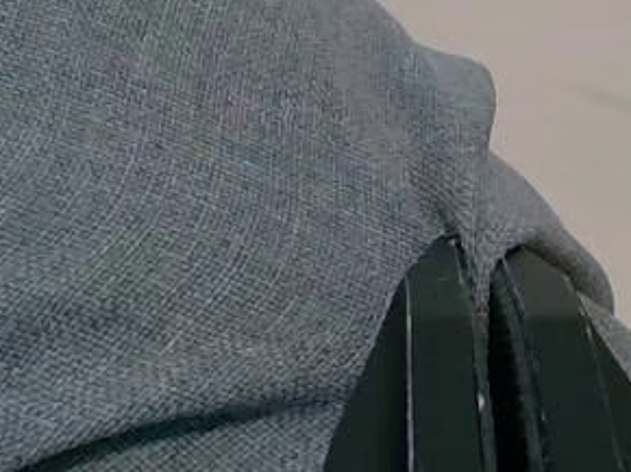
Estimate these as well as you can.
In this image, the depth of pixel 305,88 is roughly 0.12 m.
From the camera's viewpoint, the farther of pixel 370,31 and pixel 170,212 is pixel 370,31.
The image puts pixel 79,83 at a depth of 0.11 m.
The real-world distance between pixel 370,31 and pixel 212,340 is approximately 0.06 m.
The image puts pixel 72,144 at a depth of 0.11 m.
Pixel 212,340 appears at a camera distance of 0.10 m.
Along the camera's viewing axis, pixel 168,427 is 0.10 m out.
